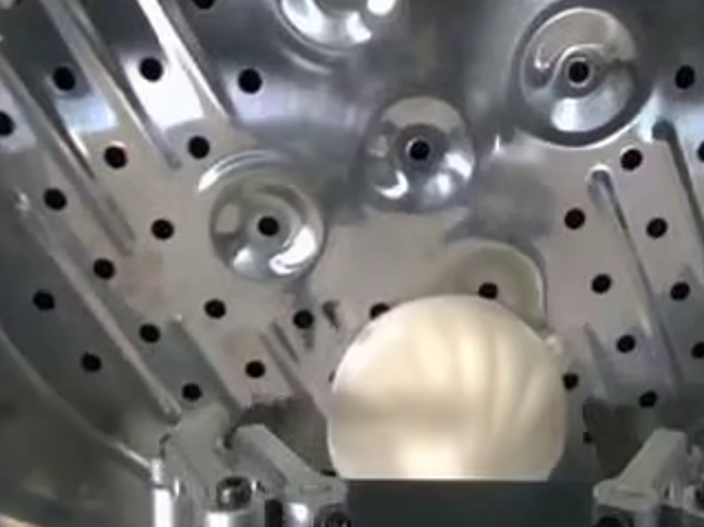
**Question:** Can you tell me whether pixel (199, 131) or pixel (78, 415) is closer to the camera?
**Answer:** pixel (199, 131)

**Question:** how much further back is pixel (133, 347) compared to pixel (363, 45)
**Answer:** 3.9 cm

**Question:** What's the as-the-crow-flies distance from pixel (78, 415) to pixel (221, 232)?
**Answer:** 8.3 cm

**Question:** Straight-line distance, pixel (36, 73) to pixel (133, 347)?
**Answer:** 8.8 cm

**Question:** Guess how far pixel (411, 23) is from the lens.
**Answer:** 20.0 cm

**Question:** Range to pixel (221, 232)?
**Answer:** 22.6 cm

